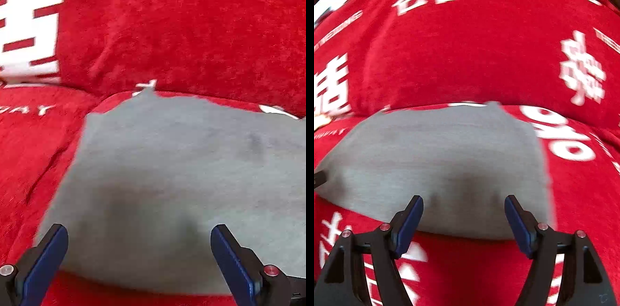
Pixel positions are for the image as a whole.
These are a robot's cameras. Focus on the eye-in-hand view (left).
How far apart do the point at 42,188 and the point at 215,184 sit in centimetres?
19.5

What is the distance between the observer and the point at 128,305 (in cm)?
13.0

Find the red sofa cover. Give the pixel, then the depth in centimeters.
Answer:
[171,20], 27.9 centimeters

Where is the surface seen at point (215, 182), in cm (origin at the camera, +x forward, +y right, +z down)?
(19.6, 6.0, 2.7)

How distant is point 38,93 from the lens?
366 mm

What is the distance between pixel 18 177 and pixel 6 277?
0.202 m

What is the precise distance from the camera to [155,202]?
17.9 centimetres

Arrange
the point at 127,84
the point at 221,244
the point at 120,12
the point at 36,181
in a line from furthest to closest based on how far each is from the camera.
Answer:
the point at 127,84 → the point at 120,12 → the point at 36,181 → the point at 221,244

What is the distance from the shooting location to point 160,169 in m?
0.208

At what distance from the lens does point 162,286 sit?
0.139 metres

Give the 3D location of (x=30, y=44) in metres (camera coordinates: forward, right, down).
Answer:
(0.318, -0.226, -0.211)

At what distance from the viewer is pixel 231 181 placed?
197 mm

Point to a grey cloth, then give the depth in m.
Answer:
(205, 182), 0.195 m

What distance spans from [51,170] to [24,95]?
0.683ft

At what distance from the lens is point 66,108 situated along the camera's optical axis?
348 mm

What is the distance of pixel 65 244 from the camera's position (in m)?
0.101

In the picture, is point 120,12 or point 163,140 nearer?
point 163,140

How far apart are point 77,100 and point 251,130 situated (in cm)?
30.7

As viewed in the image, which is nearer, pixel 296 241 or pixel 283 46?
pixel 296 241
